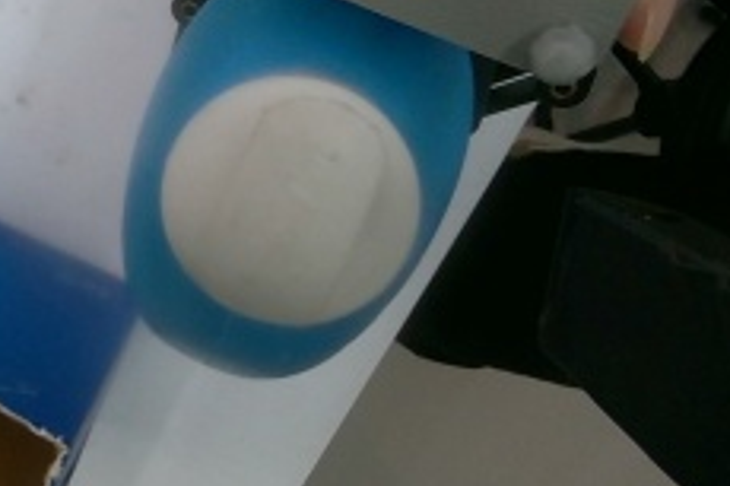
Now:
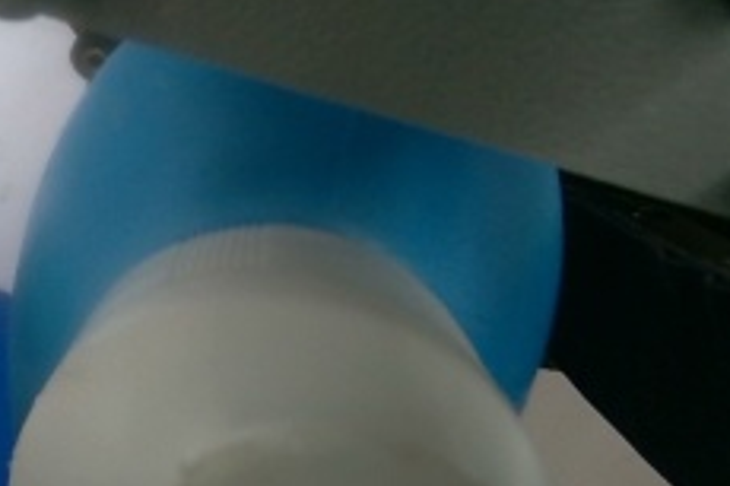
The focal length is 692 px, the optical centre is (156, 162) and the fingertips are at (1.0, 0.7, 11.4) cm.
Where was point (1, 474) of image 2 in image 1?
[53, 380]
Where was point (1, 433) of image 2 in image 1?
[50, 351]
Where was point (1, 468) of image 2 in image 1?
[53, 375]
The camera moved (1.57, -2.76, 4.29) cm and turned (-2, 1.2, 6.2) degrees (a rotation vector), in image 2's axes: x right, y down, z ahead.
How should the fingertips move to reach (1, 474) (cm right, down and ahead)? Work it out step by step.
In image 1: (53, 380)
Lens distortion: small
Without the rotation = (53, 380) rotated by (2, -1.2, -6.2) degrees = (62, 365)
Parallax in y = 365 - 474 = -109 px
Pixels from centre = 365 - 162 = 203 px
Depth = (focal length * move down - pixels from centre * move ahead) / parallax = (692 * (-2.76) - 203 * 4.29) / (-109) = (-1909.92 - 870.87) / (-109) = -2780.79 / (-109) = 25.5 cm
Right of the camera = (x - centre x) * depth / focal length = (1 - 156) * 25.5 / 692 = -5.7 cm
Down from the camera = (y - centre y) * depth / focal length = (474 - 162) * 25.5 / 692 = 11.5 cm
Offset = (right, down, depth) - fingertips = (-5.7, 11.5, 25.5) - (1.0, 0.7, 11.4) = (-6.7, 10.8, 14.1) cm
Between the fingers? no
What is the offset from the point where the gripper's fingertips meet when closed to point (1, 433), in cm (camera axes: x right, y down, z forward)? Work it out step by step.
In image 1: (50, 351)
Lens distortion: small
Without the rotation = (50, 351) rotated by (2, -1.2, -6.2) degrees = (56, 337)
Parallax in y = 337 - 433 = -96 px
Pixels from centre = 337 - 162 = 175 px
Depth = (focal length * move down - pixels from centre * move ahead) / parallax = (692 * (-2.76) - 175 * 4.29) / (-96) = (-1909.92 - 750.75) / (-96) = -2660.67 / (-96) = 27.7 cm
Right of the camera = (x - centre x) * depth / focal length = (1 - 156) * 27.7 / 692 = -6.2 cm
Down from the camera = (y - centre y) * depth / focal length = (433 - 162) * 27.7 / 692 = 10.8 cm
Offset = (right, down, depth) - fingertips = (-6.2, 10.8, 27.7) - (1.0, 0.7, 11.4) = (-7.2, 10.1, 16.3) cm
Between the fingers? no
